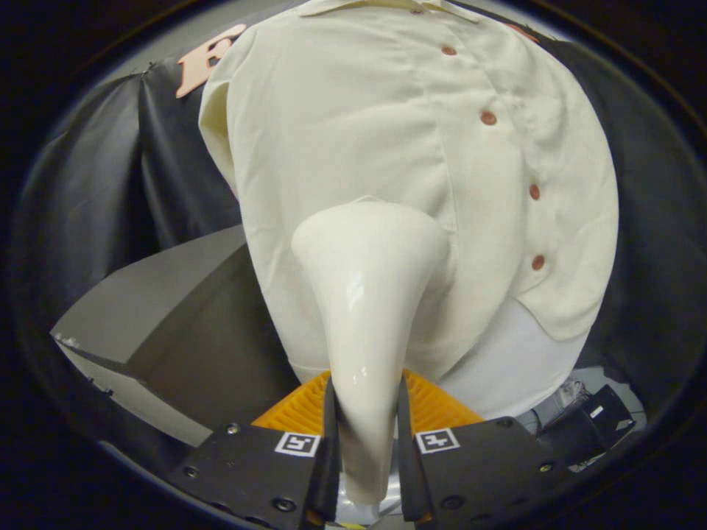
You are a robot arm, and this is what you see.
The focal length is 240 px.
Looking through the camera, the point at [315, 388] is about 113 mm away.
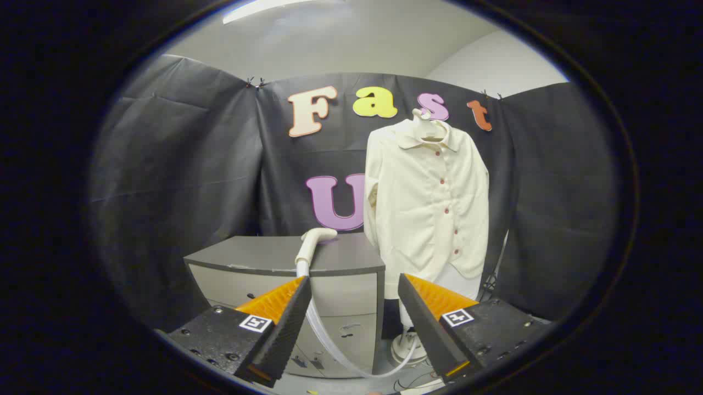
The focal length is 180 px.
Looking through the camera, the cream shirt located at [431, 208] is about 472 mm away.
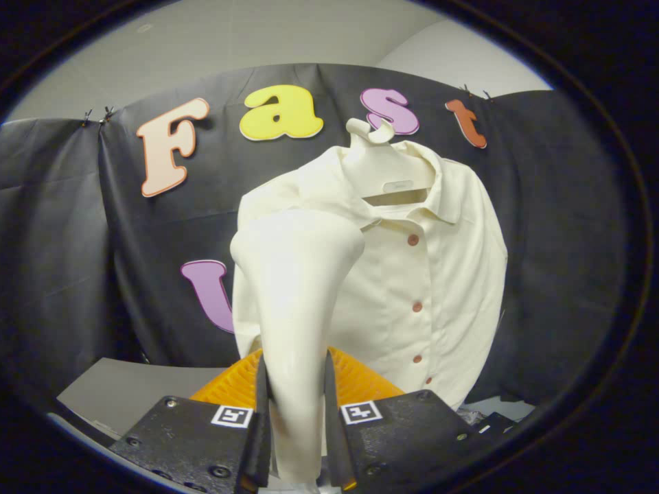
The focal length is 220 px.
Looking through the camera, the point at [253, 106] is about 489 mm away.
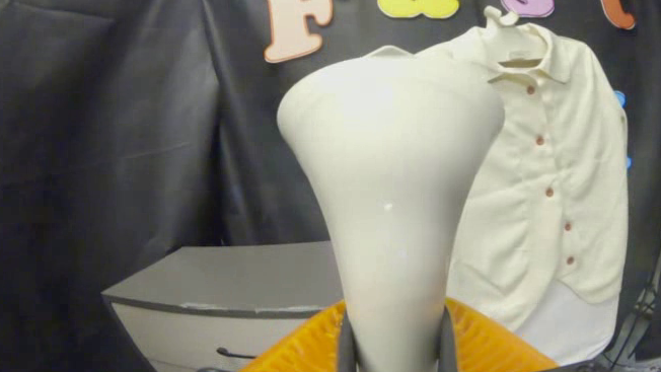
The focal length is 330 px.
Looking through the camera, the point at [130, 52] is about 620 mm away.
